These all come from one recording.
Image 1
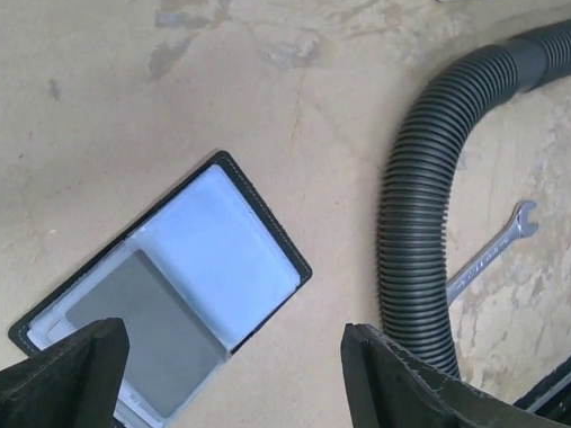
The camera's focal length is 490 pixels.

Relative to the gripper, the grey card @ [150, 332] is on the left.
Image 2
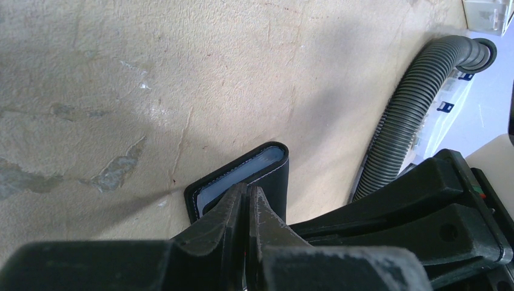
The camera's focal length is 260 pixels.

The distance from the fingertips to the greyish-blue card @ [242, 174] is 1.8 cm.
